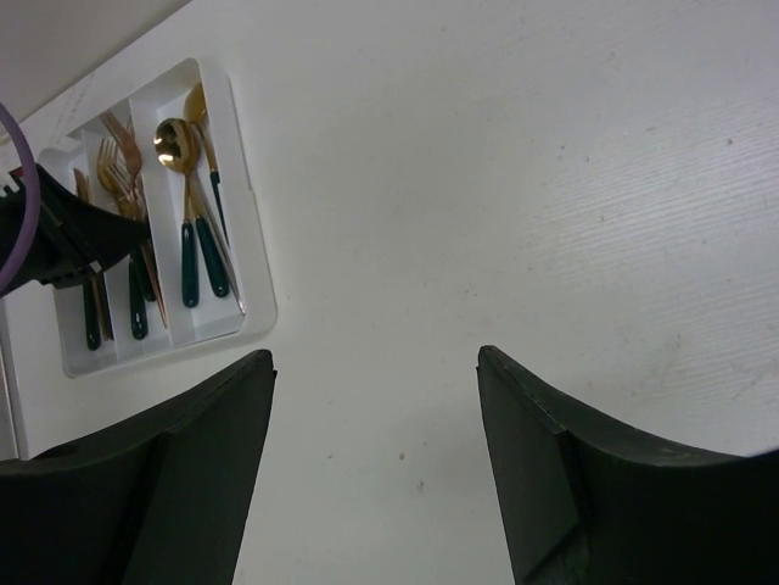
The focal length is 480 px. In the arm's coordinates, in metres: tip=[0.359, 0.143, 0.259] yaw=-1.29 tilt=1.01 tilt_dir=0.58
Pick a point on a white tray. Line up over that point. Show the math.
White tray: at (217, 317)
Going straight down, the gripper lands at: (521, 339)
Gap right in the image ~ -0.292 m
Gap up in the image ~ 0.022 m
Image right, in the arm's axes = (cos(yaw), sin(yaw)) = (cos(-1.29), sin(-1.29)) = (0.277, -0.961)
Image up, in the arm's axes = (-sin(yaw), cos(yaw)) = (0.961, 0.277)
Move = gap right * image right + gap up * image up = -0.292 * (0.277, -0.961) + 0.022 * (0.961, 0.277) = (-0.060, 0.287) m
Target = tip + move = (0.359, 0.143) + (-0.060, 0.287) = (0.299, 0.430) m
Length of the move = sqrt((-0.060)**2 + 0.287**2) = 0.293 m
Lined up before the move (within 0.02 m)? 0.293 >= 0.02, so no
